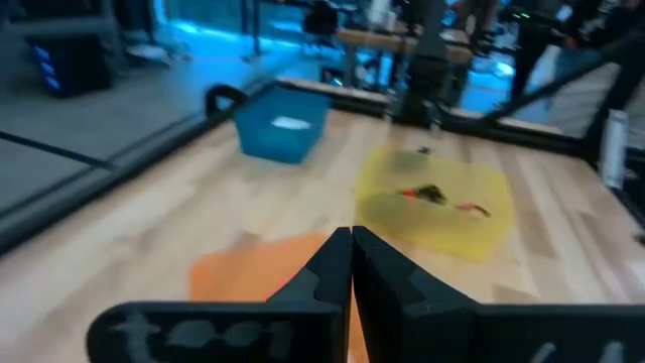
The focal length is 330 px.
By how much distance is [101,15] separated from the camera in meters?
3.26

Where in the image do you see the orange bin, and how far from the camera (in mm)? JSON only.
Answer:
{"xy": [253, 272], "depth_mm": 347}

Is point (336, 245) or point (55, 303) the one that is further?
point (55, 303)

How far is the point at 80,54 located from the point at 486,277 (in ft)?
11.99

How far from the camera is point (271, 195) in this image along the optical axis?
1.543 feet

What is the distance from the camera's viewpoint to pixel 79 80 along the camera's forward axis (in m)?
2.92

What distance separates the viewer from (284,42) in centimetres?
481.7

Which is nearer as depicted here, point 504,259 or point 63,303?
point 63,303

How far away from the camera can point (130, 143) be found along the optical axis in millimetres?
2317

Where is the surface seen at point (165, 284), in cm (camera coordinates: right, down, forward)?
(-15.9, 9.9, 32.4)

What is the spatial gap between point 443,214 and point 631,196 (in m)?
0.45

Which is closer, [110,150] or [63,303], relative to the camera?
[63,303]

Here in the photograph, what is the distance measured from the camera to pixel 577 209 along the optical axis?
1.695 feet

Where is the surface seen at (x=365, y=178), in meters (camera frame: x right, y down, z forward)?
(0.059, -0.009, 0.482)

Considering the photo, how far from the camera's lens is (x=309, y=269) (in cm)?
7.3

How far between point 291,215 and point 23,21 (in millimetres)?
3654

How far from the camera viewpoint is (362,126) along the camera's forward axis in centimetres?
71.8

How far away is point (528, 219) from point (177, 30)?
18.365 ft
